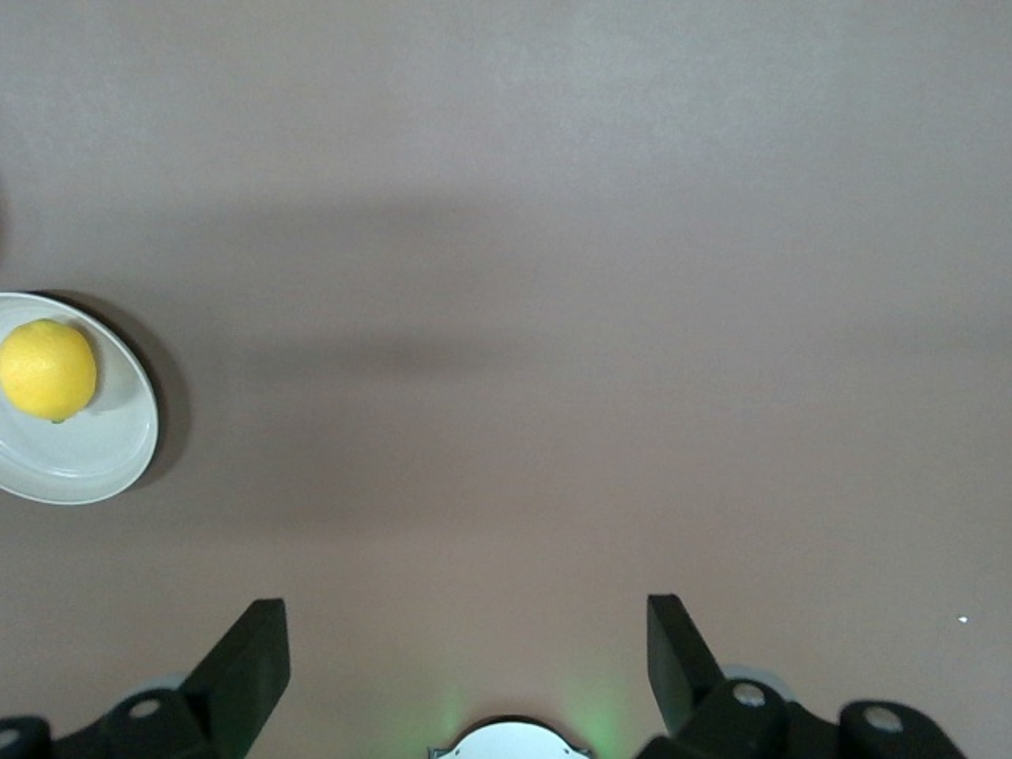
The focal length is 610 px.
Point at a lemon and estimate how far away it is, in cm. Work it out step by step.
Location: (49, 369)
Endpoints: (49, 320), (49, 419)
Size in the image = 419 - 320 = 99 px
Physical size ≈ 8.4 cm
Depth = focal length × physical size / size in the image = 610 × 8.4 / 99 = 51.8 cm
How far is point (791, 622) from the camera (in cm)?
64.3
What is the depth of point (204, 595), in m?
0.636
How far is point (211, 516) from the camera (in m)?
0.599
